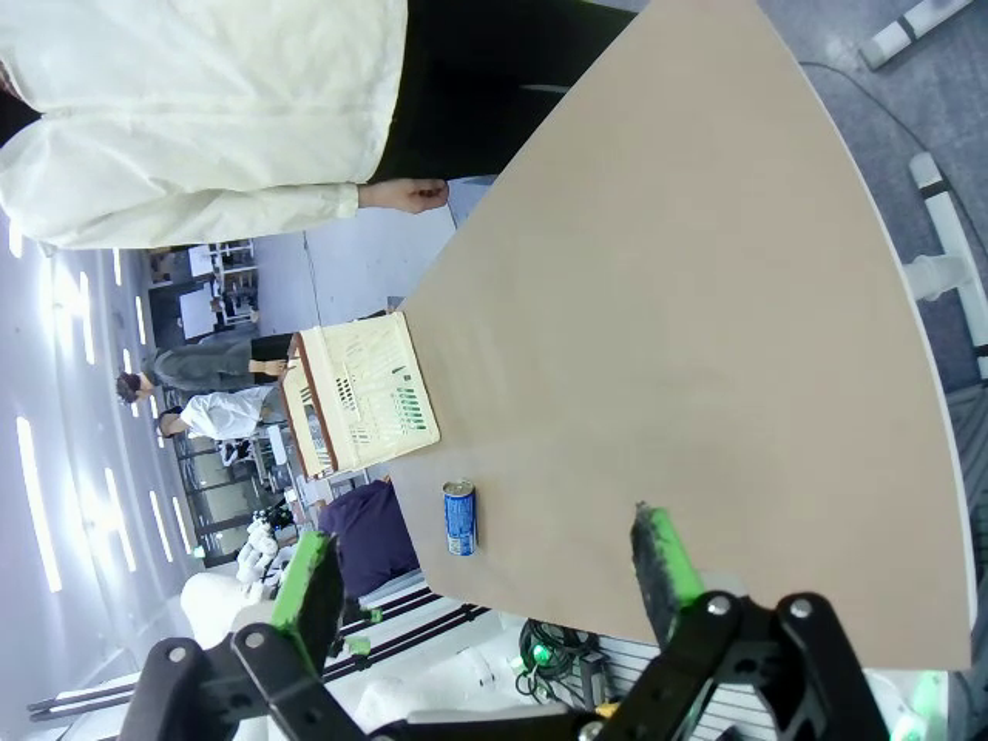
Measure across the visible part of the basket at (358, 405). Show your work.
Real span ≈ 25.4 cm
Edge pixels: (334, 327), (375, 463)
Apparent span = sqrt((375 - 334)^2 + (463 - 327)^2) = 142 px
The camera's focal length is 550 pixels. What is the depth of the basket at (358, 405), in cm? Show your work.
Distance from the camera = focal length * real span / apparent span = 550 * 25.4 / 142 = 98.4 cm
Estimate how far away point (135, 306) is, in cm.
622.1
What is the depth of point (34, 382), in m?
3.185
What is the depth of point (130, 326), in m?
6.299
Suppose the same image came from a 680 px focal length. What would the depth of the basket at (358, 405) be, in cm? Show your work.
Distance from the camera = focal length * real span / apparent span = 680 * 25.4 / 142 = 121.6 cm
